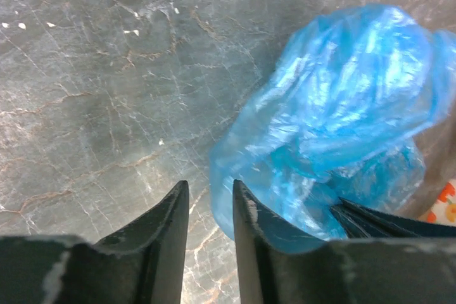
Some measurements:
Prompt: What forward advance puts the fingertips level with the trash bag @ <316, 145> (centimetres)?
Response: 4.6cm

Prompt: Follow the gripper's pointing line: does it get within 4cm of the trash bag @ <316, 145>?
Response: No

